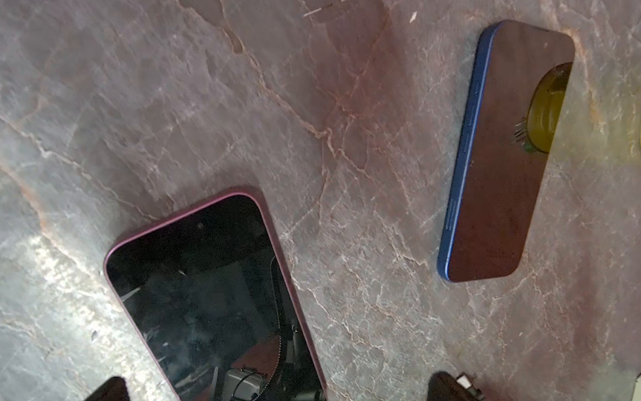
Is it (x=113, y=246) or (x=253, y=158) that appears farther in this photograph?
(x=253, y=158)

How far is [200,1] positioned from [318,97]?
6.4 cm

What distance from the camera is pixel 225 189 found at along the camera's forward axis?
0.463 feet

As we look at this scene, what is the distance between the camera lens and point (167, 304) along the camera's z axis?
0.426 feet

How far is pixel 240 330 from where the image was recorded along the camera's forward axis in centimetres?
15.0

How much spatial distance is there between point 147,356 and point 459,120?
213 mm

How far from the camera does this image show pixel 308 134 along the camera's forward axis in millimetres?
156

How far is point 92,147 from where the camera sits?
11.3cm

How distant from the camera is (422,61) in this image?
0.586 ft

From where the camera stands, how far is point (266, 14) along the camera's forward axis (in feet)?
0.448

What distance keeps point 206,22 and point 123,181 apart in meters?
0.072

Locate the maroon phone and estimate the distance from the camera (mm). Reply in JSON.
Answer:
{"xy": [214, 324], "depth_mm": 143}

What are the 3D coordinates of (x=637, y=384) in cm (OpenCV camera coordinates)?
(35.9, 19.9, 39.4)

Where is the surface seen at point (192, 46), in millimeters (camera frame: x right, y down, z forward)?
(-54, -60, 125)

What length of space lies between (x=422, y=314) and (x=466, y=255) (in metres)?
0.047

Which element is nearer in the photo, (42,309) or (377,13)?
(42,309)

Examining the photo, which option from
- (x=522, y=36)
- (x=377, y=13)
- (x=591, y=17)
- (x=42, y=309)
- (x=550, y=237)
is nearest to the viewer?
(x=42, y=309)

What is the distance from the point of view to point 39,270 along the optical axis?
0.363ft
